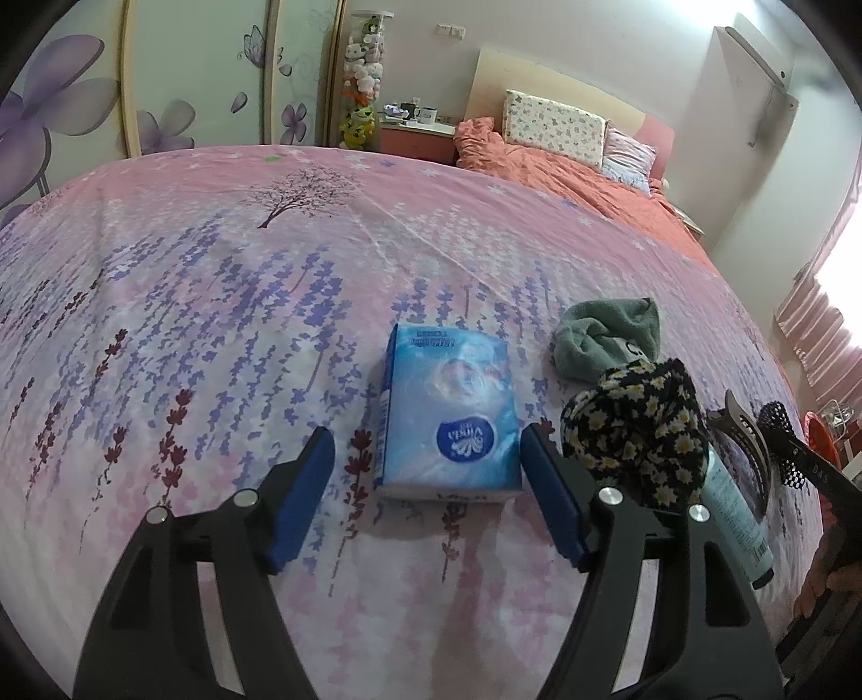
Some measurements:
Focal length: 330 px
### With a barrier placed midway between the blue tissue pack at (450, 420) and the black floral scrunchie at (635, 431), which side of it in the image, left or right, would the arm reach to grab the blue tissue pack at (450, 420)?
left

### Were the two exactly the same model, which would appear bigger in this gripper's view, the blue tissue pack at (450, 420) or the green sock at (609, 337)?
the blue tissue pack

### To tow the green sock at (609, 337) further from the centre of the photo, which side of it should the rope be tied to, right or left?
right

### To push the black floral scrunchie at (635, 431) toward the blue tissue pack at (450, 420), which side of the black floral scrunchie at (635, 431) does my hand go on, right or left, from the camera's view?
right

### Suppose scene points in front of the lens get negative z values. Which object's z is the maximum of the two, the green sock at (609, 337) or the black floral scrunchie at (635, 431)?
the black floral scrunchie

